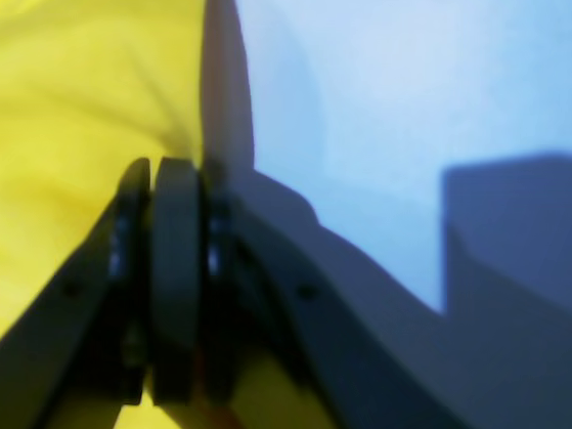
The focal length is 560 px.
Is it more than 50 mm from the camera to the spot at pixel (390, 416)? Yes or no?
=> yes
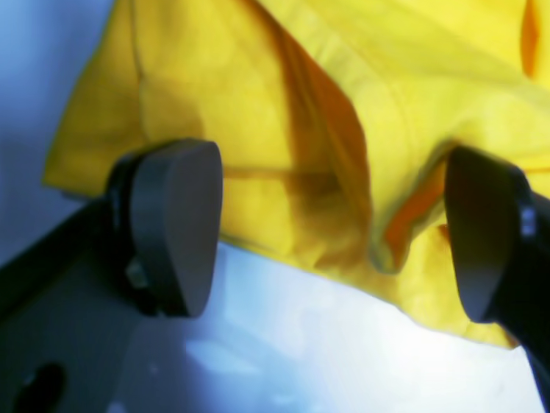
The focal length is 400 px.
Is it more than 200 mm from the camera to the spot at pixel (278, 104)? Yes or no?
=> no
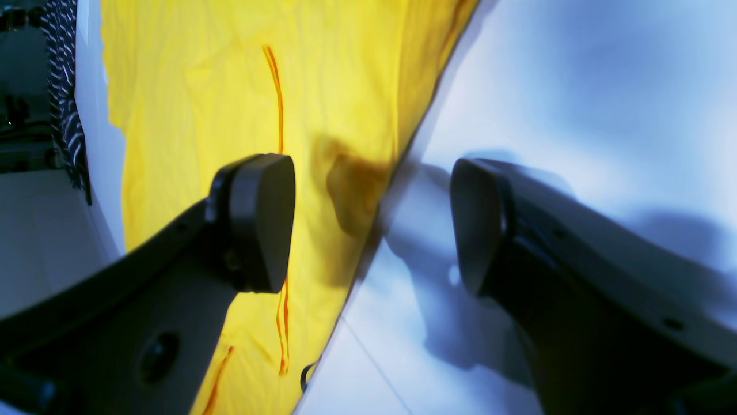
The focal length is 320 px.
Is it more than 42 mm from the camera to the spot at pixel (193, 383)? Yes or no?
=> yes
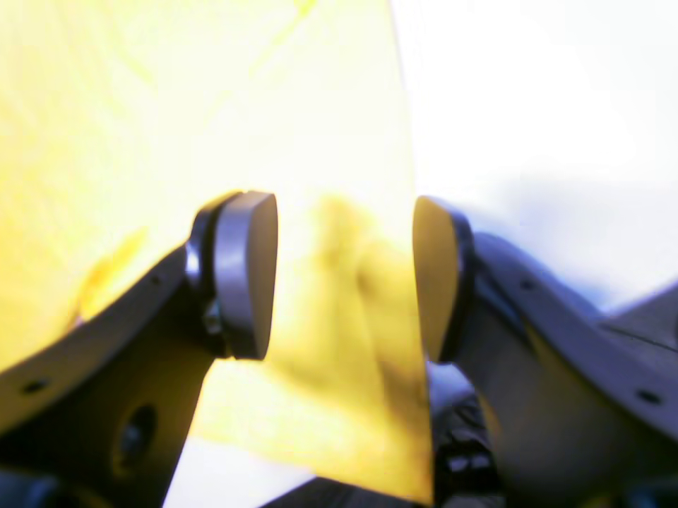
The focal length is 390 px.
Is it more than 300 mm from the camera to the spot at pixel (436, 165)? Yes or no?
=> no
